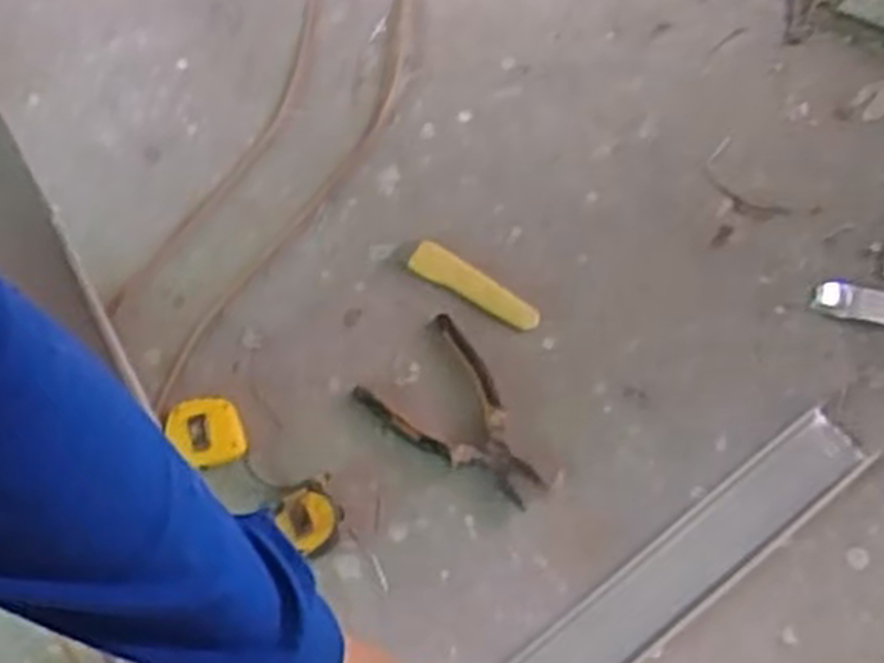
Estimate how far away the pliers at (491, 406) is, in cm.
104.7
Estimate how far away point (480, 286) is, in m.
1.090
